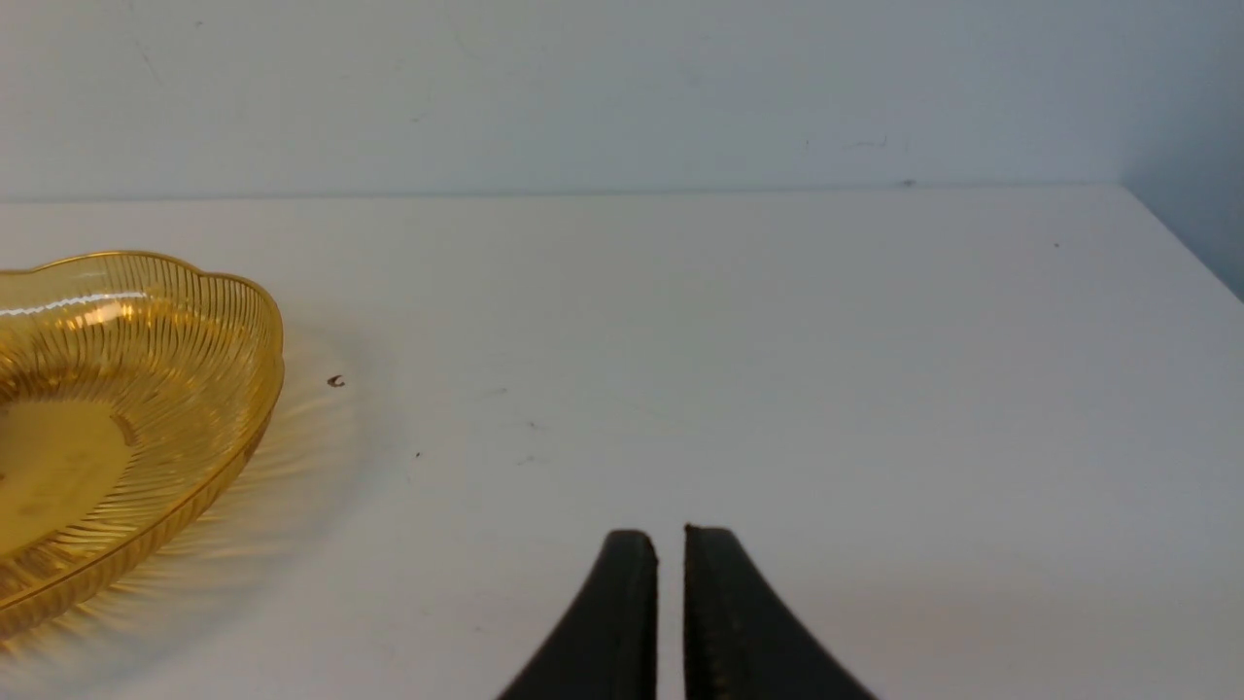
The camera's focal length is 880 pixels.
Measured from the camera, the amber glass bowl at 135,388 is 40 cm away.
